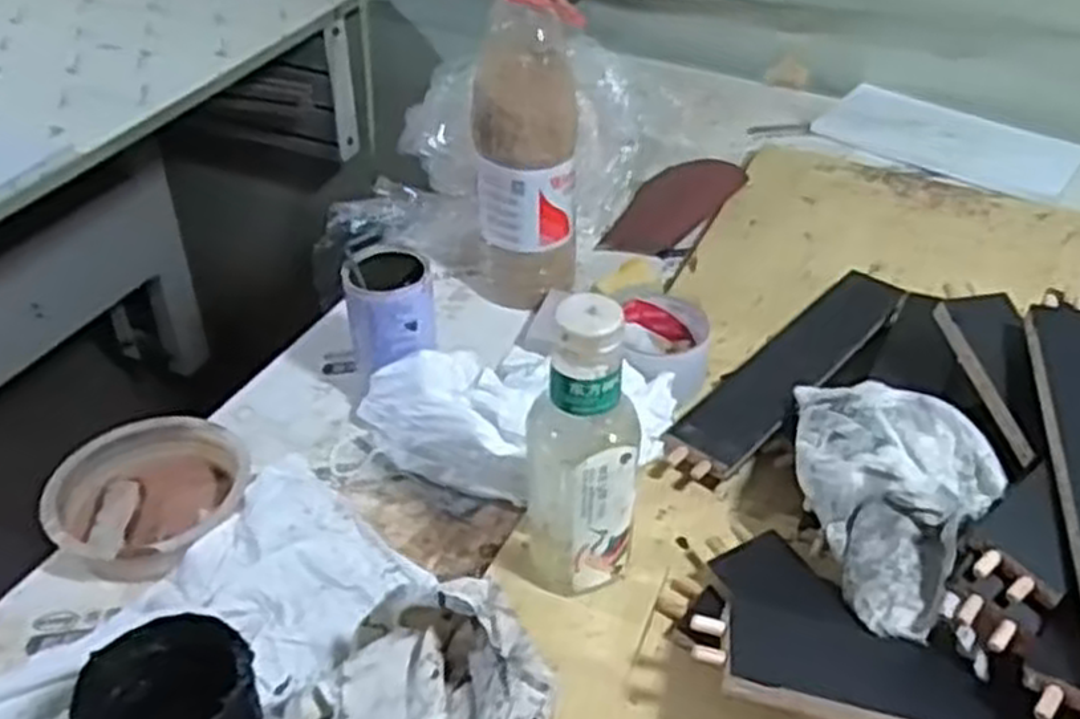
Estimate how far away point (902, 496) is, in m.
0.603
